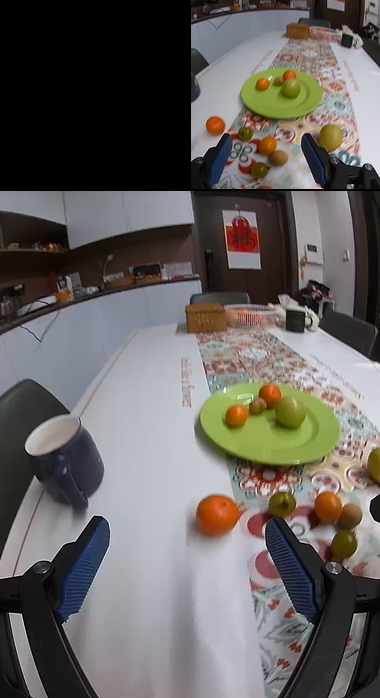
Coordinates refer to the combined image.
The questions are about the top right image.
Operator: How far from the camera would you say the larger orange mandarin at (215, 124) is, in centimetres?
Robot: 23.9cm
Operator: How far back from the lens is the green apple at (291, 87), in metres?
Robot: 0.306m
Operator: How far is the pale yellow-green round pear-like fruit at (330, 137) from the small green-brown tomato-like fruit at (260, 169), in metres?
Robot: 0.128m
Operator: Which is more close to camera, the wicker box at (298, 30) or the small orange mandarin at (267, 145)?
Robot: the small orange mandarin
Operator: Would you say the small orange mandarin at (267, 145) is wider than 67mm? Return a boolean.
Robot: false
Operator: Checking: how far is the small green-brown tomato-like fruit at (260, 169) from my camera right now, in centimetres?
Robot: 17.6cm
